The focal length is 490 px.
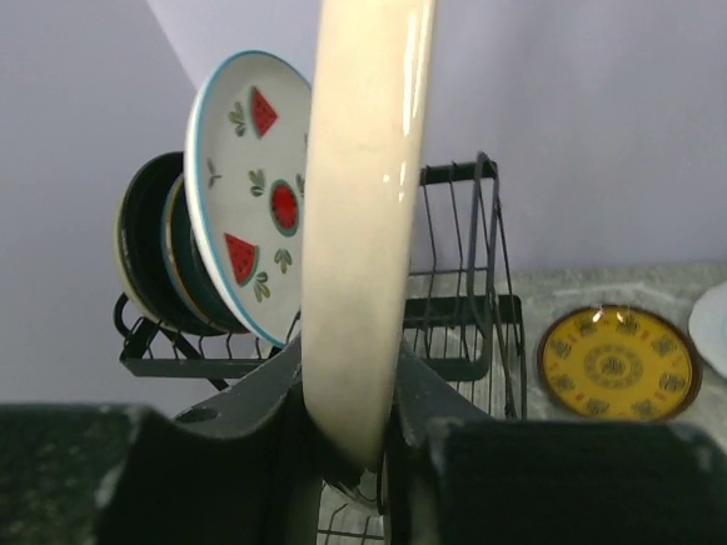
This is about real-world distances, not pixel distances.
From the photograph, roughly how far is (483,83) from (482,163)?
173 mm

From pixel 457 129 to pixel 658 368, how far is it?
327mm

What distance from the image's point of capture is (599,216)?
583 millimetres

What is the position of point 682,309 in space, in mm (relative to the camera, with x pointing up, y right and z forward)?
(-40, 349, 523)

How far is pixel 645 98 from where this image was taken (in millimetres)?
475

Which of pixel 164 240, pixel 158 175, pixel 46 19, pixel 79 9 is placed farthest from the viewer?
pixel 79 9

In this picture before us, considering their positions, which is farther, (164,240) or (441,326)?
(441,326)

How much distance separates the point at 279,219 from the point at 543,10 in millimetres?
319

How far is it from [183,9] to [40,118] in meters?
0.20

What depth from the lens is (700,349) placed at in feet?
1.53

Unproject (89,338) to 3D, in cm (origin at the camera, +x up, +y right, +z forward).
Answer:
(-6.1, -25.4, 45.7)

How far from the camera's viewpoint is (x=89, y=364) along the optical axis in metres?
0.46

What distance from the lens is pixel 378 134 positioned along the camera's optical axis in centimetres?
7.2

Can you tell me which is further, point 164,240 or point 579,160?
point 579,160

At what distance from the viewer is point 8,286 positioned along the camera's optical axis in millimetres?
393

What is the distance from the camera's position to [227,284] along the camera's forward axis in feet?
0.88

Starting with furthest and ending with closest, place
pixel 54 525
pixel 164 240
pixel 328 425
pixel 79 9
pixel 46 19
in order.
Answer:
pixel 79 9 > pixel 46 19 > pixel 164 240 > pixel 328 425 > pixel 54 525

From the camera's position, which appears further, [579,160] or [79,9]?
[579,160]

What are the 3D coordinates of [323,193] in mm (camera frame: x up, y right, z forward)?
(12, -6, 76)

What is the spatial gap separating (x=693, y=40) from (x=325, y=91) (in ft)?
1.66

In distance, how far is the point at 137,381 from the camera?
504 millimetres

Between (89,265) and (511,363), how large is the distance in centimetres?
44.1

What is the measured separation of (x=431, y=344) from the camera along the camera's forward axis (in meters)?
0.57
